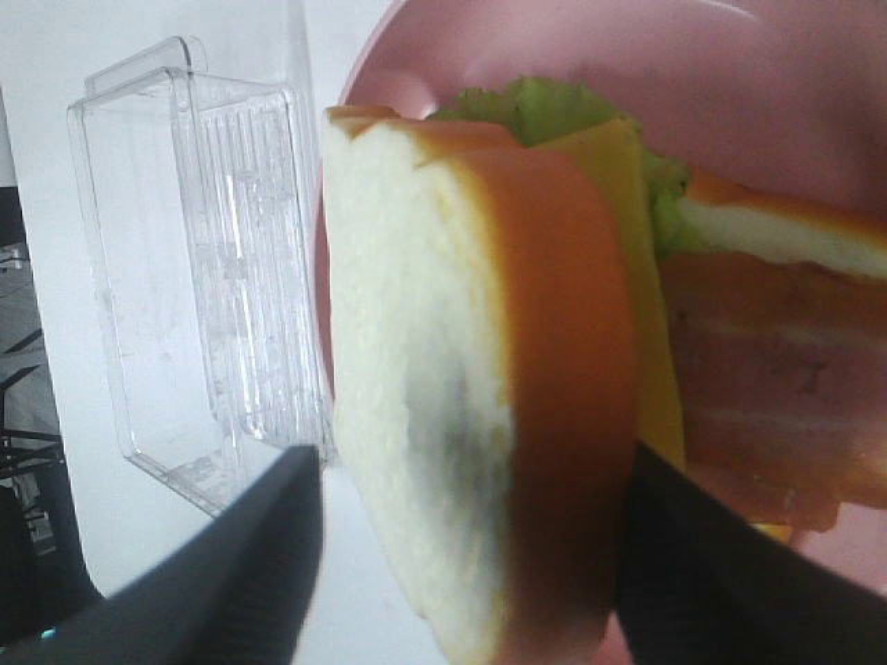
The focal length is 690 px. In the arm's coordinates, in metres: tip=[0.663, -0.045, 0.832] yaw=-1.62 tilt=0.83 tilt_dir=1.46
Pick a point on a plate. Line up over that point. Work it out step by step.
Plate: pixel (758, 90)
Where the gripper would land: (444, 486)
Error right in the image ≈ 0.008 m
Error up in the image ≈ 0.065 m
Image right, in the arm's axes = (cos(yaw), sin(yaw)) = (cos(-1.62), sin(-1.62)) = (-0.049, -0.999)
Image up, in the arm's axes = (-sin(yaw), cos(yaw)) = (0.999, -0.049)
Move = error right × image right + error up × image up = 0.008 × (-0.049, -0.999) + 0.065 × (0.999, -0.049) = (0.065, -0.011) m
Target = tip + move = (0.663, -0.045) + (0.065, -0.011) = (0.728, -0.056) m
Length of the move = √(0.065² + (-0.011)²) = 0.066 m
Lined up before the move (within 0.02 m)? 0.066 ≥ 0.02, so no
